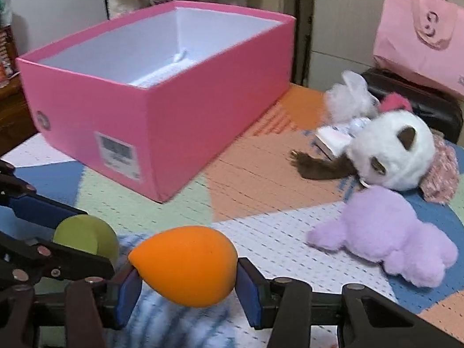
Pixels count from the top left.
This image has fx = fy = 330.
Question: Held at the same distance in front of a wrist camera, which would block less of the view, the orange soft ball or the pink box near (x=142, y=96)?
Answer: The orange soft ball.

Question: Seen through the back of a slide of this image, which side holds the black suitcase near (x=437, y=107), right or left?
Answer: Left.

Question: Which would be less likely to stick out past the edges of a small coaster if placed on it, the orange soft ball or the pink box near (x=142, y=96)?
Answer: The orange soft ball.

